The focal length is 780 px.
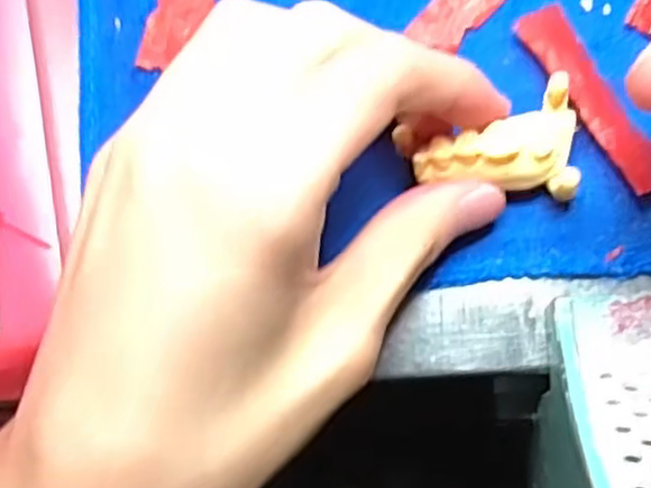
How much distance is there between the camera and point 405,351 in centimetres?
22.0

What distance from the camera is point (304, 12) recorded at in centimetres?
19.6

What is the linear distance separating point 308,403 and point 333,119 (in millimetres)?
62

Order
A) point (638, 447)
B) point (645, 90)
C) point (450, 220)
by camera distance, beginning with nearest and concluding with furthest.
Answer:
point (645, 90) → point (638, 447) → point (450, 220)

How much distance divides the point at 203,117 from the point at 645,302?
12.2 cm

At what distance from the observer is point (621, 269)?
0.213 m

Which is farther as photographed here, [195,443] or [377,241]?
[377,241]

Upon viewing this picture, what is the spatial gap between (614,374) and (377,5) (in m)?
0.126

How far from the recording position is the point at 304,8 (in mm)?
197

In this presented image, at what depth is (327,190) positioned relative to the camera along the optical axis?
0.159 m

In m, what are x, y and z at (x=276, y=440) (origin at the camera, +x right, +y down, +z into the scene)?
(-0.011, 0.043, 0.170)

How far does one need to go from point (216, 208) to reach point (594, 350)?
110mm

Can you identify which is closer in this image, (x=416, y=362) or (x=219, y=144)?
(x=219, y=144)

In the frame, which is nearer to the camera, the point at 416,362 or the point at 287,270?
the point at 287,270

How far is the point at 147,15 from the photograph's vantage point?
243mm

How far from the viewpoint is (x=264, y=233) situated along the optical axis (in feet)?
0.497

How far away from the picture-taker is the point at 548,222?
0.720 feet

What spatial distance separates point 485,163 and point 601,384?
0.064 meters

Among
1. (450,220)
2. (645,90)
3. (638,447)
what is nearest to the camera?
(645,90)

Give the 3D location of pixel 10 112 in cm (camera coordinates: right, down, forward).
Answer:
(-9.4, -3.8, 24.0)

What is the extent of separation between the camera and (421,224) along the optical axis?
200 millimetres

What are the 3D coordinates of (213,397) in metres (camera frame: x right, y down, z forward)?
(-0.023, 0.032, 0.160)
